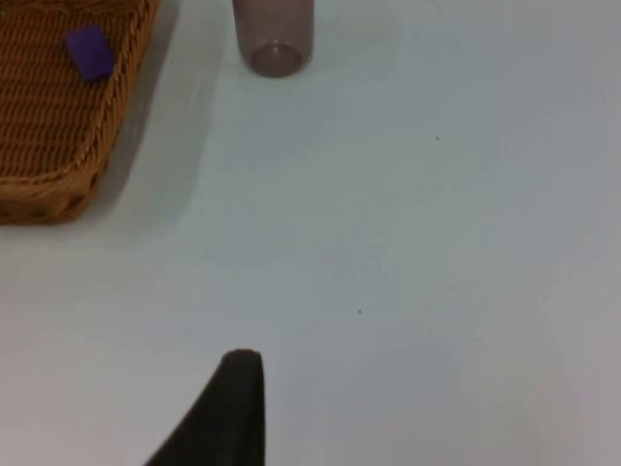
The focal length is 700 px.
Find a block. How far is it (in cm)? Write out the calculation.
Pixel: (90, 52)
Edge pixels: (72, 63), (108, 43)
Span in pixels = sqrt((108 - 72)^2 + (63 - 43)^2) = 41 px
Real span ≈ 3.4 cm
Depth = focal length * real span / span in pixels = 700 * 3.4 / 41 = 58.0 cm
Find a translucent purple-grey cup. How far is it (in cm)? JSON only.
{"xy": [270, 5], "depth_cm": 53.1}
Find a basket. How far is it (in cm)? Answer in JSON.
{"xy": [8, 196], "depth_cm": 45.6}
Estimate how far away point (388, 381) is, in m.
0.413
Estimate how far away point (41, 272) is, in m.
0.470
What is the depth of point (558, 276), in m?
0.457
